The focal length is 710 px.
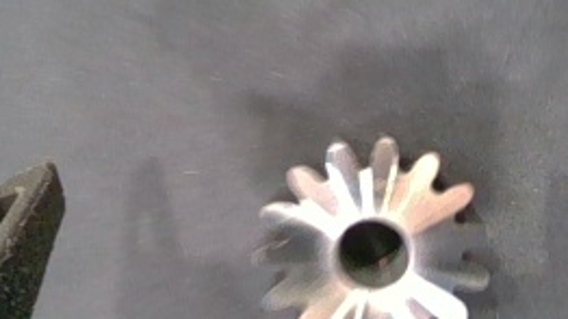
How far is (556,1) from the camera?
0.179 m

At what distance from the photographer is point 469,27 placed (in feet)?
0.592

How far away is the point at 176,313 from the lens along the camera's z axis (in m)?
0.192

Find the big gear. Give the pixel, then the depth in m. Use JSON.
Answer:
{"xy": [369, 250], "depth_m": 0.164}

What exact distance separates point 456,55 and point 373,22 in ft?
0.074

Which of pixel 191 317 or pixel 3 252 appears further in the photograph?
pixel 191 317

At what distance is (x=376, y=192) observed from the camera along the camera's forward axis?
0.157 m

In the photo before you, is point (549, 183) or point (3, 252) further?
point (549, 183)

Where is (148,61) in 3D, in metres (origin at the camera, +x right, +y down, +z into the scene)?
(-0.036, -0.025, 0.187)

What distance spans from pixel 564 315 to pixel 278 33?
106 mm

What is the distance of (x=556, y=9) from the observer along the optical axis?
0.586 ft

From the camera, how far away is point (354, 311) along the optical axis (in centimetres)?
15.7

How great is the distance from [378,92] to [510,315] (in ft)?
0.226

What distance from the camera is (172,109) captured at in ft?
0.615

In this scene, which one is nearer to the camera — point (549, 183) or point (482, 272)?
point (482, 272)

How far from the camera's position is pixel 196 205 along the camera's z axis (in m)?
0.189

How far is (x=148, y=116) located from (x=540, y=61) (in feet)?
0.334

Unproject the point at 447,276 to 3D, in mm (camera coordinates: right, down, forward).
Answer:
(37, 27, 157)
